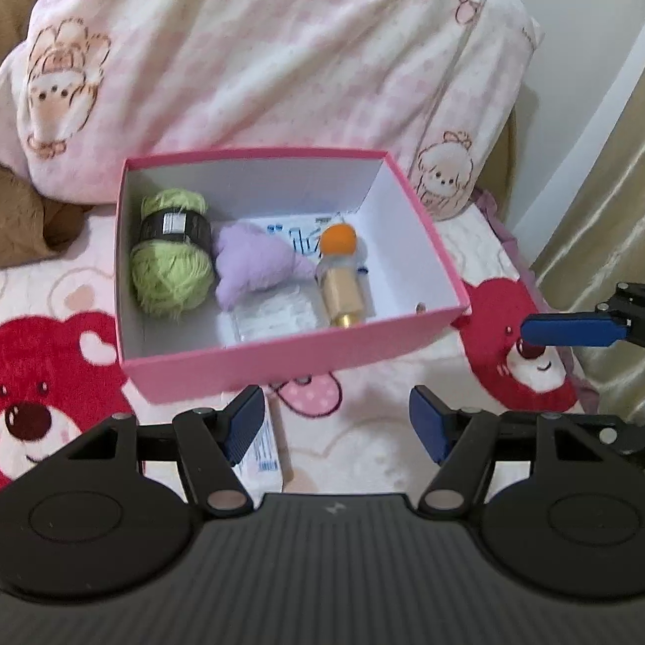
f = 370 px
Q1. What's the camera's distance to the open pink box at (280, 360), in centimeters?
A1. About 27.9 cm.

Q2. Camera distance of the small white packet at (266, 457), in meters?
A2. About 0.279 m.

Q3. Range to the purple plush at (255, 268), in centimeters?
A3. About 31.5 cm.

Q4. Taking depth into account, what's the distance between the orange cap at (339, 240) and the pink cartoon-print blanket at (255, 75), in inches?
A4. About 7.6 in.

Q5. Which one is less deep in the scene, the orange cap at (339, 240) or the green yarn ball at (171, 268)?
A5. The green yarn ball.

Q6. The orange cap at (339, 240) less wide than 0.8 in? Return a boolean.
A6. False

